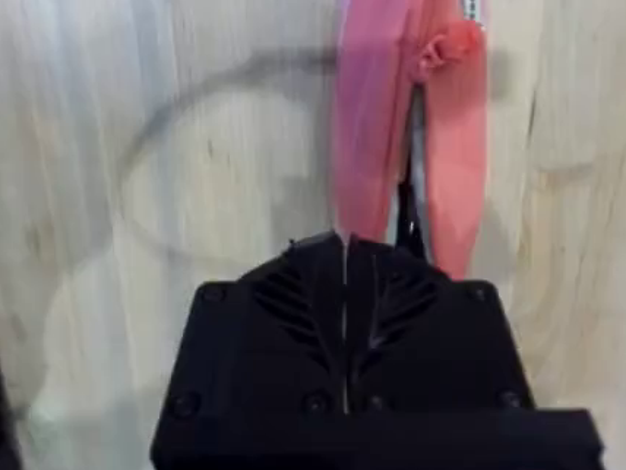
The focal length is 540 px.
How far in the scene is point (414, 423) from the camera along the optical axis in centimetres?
11.8

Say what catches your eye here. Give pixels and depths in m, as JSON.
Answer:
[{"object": "fabric", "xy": [369, 153], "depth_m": 0.269}]

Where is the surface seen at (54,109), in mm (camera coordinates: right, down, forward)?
(-164, -80, 347)

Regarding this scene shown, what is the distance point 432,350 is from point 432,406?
2.0 centimetres

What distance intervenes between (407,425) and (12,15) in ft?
1.11

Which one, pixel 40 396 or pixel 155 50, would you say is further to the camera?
pixel 40 396

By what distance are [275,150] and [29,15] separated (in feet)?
0.55

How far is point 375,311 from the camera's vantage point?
165 mm

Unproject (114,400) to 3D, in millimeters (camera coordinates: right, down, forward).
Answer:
(-152, 127, 424)

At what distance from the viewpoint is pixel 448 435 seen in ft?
0.37

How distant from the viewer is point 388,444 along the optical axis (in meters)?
0.11

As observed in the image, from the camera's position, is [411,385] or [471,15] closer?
[411,385]

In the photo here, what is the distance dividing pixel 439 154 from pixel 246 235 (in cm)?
15.1

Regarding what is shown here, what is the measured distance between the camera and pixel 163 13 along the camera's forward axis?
1.067 ft

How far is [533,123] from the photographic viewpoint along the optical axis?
1.120ft

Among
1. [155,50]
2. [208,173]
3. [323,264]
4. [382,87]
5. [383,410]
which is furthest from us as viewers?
[208,173]

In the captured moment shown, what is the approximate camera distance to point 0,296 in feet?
1.29

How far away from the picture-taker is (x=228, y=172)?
0.36 meters
